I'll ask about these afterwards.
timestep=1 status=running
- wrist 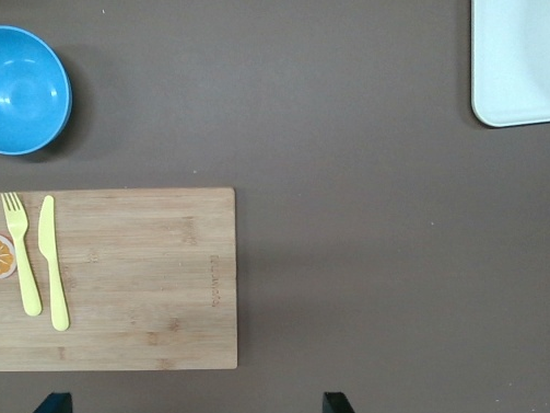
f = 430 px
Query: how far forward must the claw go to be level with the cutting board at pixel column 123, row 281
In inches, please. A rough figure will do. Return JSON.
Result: {"value_in": 15}
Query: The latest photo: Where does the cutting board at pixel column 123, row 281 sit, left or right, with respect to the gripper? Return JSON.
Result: {"value": "left"}
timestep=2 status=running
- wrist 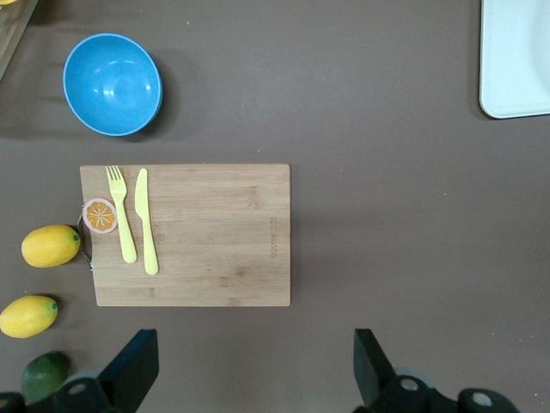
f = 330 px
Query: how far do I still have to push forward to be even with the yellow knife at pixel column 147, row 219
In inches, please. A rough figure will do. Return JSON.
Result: {"value_in": 15}
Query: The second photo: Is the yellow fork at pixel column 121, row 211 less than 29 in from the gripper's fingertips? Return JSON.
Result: {"value": true}
